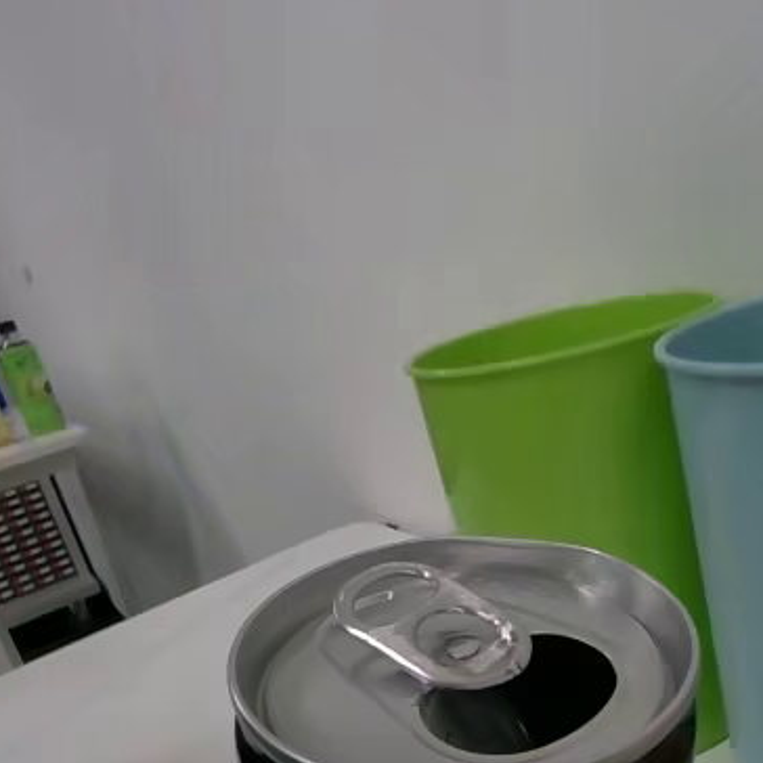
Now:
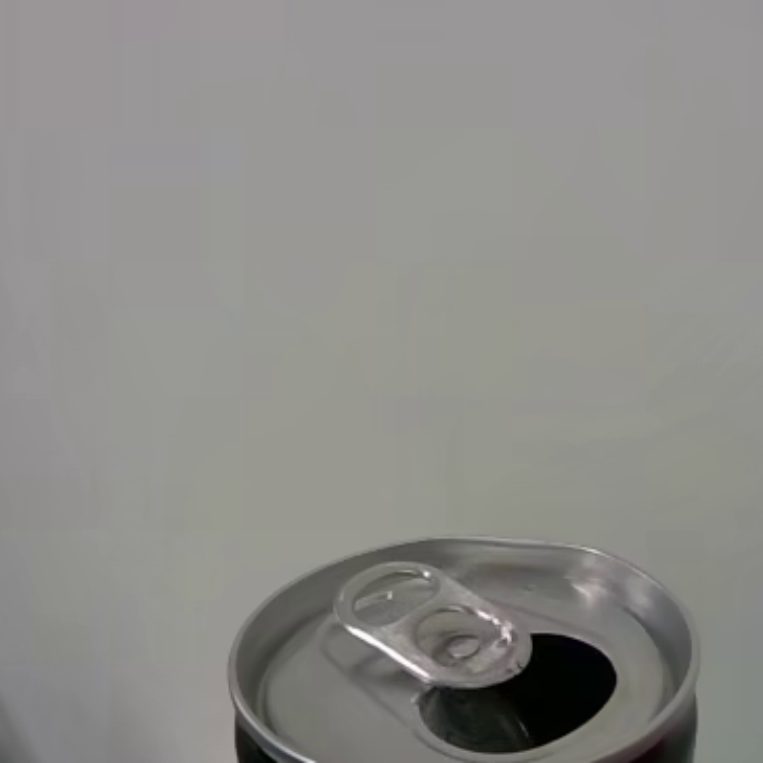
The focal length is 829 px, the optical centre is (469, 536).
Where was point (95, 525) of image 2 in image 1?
[301, 196]
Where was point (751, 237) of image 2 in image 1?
out of view
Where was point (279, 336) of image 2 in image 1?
out of view
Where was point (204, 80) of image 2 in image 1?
out of view
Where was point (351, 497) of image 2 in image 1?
[563, 80]
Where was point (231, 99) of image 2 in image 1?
out of view
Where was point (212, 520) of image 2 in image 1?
[421, 151]
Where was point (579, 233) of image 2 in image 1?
out of view
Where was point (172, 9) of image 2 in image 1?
out of view
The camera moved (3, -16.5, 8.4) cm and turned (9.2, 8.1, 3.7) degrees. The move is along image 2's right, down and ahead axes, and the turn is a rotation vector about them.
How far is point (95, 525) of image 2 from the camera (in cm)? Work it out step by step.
Match in image 1: (301, 196)
Lens distortion: small
With the camera's turn undone = (301, 196) rotated by (-9.2, -8.1, -3.7) degrees = (169, 348)
Shift in y = 348 - 525 = -177 px
Pixels from centre = 348 - 536 = -188 px
Depth = (focal length · move down - pixels from centre · move ahead) / shift = (829 · (-16.5) - (-188) · 8.4) / (-177) = (-13678.5 - (-1579.2)) / (-177) = -12099.3 / (-177) = 68.4 cm
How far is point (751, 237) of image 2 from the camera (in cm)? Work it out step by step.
Match in image 1: out of view, so can't triangulate
Estimated depth ≈ 24.6 cm
